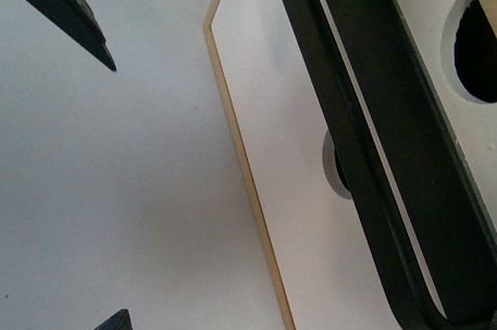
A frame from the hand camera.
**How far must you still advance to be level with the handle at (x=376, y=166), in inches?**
About 2.3 inches.

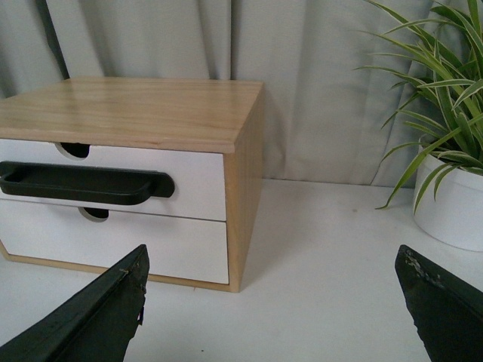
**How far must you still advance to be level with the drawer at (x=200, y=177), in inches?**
About 7.2 inches.

